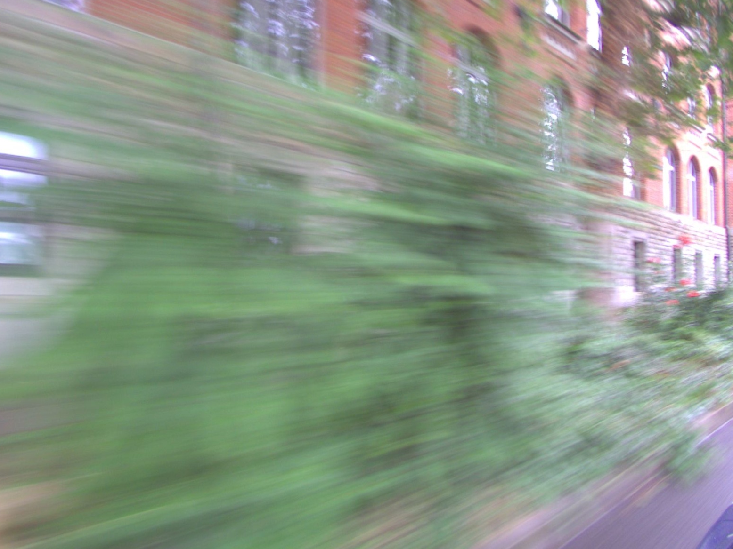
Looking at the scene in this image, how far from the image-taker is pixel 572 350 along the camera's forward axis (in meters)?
6.23

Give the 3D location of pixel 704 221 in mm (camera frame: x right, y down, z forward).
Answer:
(15563, -2356, 21345)

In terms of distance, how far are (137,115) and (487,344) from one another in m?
5.21

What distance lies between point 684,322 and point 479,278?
273 inches

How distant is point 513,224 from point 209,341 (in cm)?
206

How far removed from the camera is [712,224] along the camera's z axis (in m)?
22.2

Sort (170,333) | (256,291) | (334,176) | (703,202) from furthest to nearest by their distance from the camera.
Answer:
1. (703,202)
2. (256,291)
3. (170,333)
4. (334,176)

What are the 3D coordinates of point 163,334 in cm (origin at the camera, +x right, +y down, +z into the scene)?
(-71, 20, 166)

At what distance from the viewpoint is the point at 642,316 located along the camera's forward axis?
28.7ft

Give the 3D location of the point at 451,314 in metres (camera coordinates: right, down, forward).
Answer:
(0.49, 0.22, 2.66)

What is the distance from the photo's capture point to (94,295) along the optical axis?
1503 millimetres

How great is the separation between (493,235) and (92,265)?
7.53 ft

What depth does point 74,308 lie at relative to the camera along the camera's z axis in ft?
4.41

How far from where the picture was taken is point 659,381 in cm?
684

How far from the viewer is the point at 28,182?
1.48 m

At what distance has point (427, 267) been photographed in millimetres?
2885

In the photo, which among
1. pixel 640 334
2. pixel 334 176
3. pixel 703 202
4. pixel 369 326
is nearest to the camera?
pixel 334 176

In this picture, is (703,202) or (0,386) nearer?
(0,386)

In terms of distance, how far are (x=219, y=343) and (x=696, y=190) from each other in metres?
25.8

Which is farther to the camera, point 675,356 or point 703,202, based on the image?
point 703,202

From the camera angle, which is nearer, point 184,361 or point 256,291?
point 256,291

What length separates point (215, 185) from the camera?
201cm

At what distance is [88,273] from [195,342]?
1.35 ft
